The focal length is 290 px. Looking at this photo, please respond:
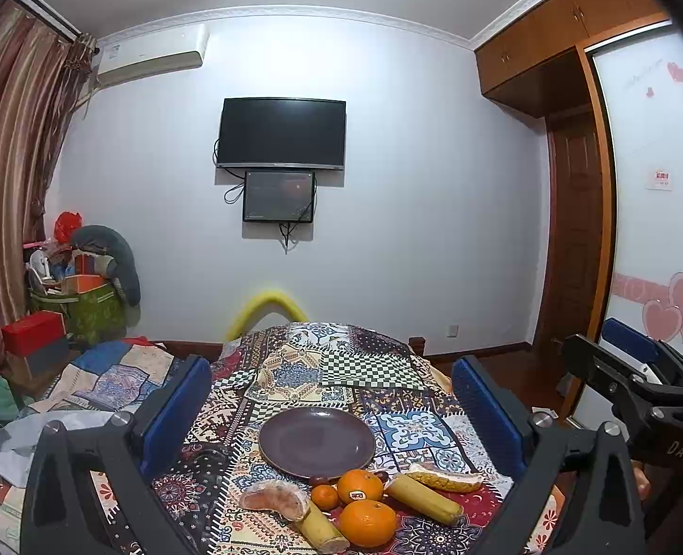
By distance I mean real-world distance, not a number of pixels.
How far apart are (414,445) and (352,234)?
1376mm

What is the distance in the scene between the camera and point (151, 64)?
1.16m

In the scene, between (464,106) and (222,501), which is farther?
(464,106)

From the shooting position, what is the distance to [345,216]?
1.66 m

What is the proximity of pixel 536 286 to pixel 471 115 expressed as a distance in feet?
4.76

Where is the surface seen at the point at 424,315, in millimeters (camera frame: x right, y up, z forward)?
(554, -256, 1877)

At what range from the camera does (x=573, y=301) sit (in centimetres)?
162.8

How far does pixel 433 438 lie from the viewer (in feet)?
1.45

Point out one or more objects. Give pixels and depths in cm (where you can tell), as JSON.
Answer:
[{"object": "sticker", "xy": [357, 495], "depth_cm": 27.8}, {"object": "small mandarin", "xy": [325, 496], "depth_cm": 28.8}, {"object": "dark purple plate", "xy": [316, 440], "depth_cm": 43.8}, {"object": "wardrobe", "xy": [653, 234]}, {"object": "cloth-covered table", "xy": [369, 372], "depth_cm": 73.1}]

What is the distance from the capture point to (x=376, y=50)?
1485mm

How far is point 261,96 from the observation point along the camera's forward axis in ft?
4.71

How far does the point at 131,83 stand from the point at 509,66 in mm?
2525

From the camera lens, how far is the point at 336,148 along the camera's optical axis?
1.51 metres

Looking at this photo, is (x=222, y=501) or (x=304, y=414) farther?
(x=304, y=414)

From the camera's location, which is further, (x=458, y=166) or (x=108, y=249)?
(x=458, y=166)

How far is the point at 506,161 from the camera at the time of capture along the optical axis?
1.78 m

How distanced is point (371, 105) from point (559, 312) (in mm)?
2018

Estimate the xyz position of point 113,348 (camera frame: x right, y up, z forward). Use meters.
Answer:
(-0.902, -0.287, 0.861)
